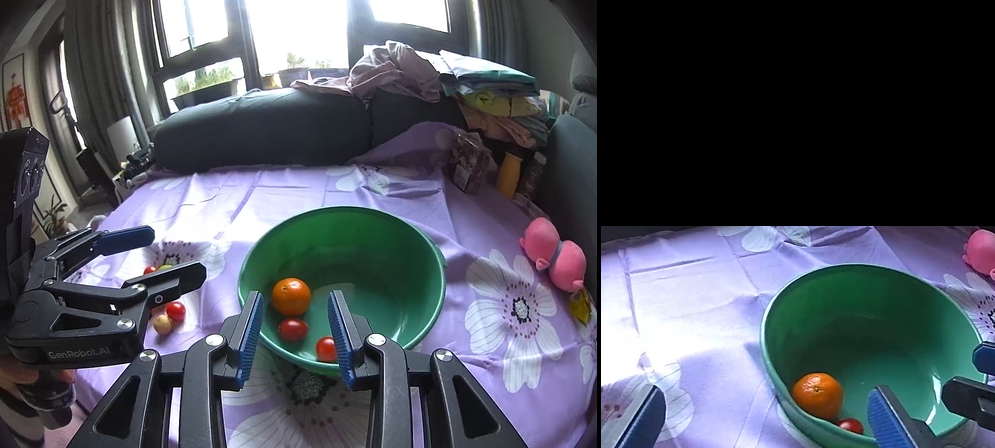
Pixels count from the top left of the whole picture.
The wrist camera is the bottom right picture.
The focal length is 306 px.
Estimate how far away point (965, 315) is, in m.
0.254
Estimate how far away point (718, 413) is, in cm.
24.3
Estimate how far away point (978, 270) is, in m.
0.479
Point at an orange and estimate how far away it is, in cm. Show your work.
Position in the image: (817, 395)
Edge pixels: (791, 385), (842, 402)
Size in pixels = sqrt((842 - 791)**2 + (402 - 385)**2) = 54 px
Physical size ~ 4.6 cm
Depth = focal length * physical size / size in pixels = 306 * 4.6 / 54 = 26.1 cm
